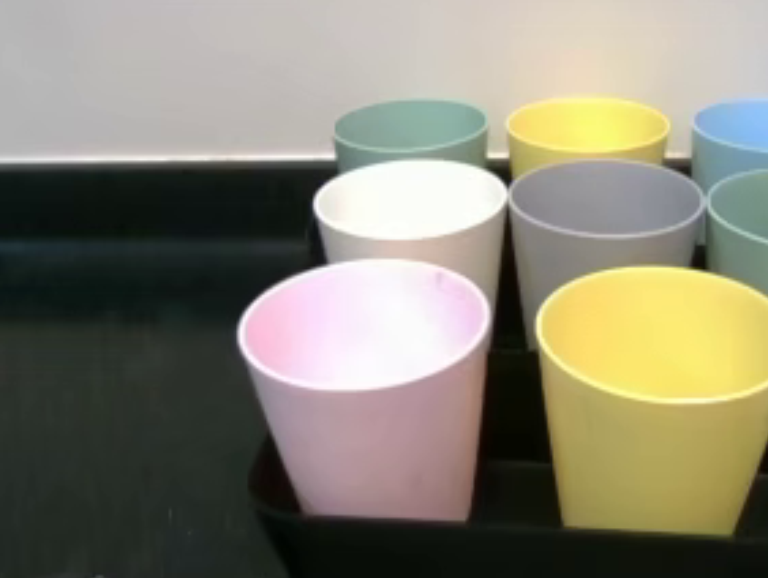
Input: Please check if the pink cup at (x=360, y=336)'s width goes beyond 10 centimetres.
Output: No.
Input: What is the distance between the camera and the pink cup at (x=360, y=336)? Report lengths in cm. Round it. Write numbers in words.
Output: Thirty centimetres.
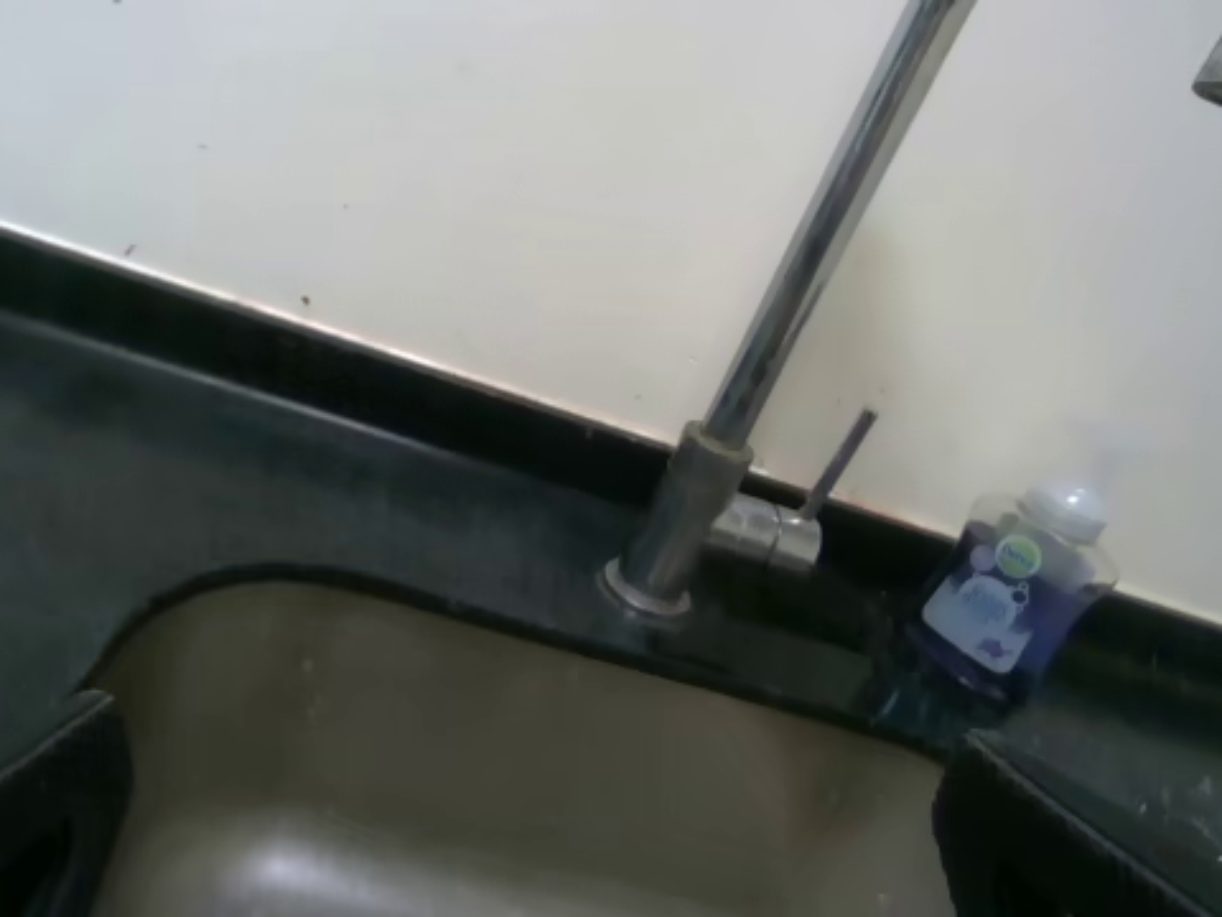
Input: What is the distance between the camera and the soap bottle? Report lengths in cm. Round it. Write numbers in words.
Output: Forty-four centimetres.
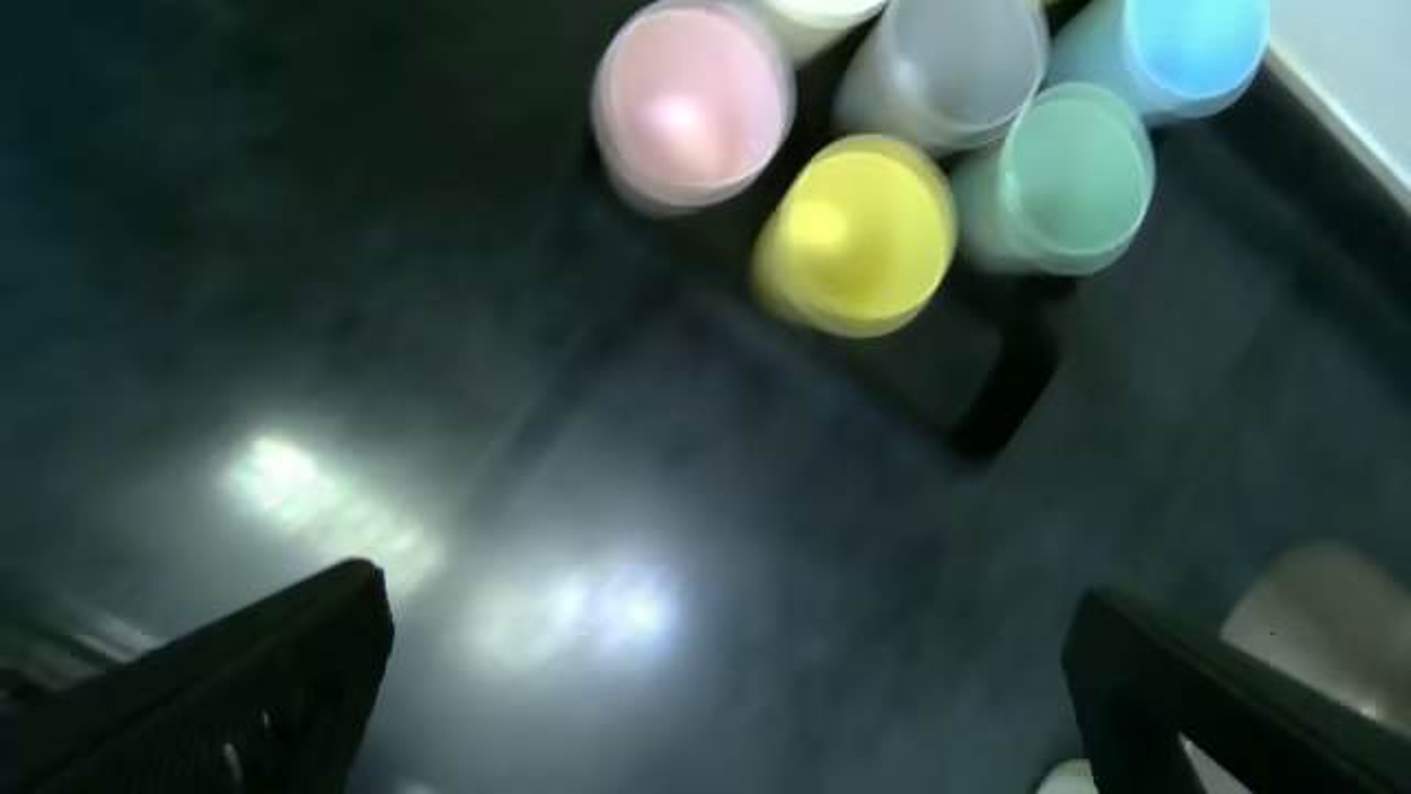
Input: What is the distance between the camera and the pink cup at (x=693, y=89)? Report lengths in cm. Round it. Write numbers in words.
Output: Thirty centimetres.
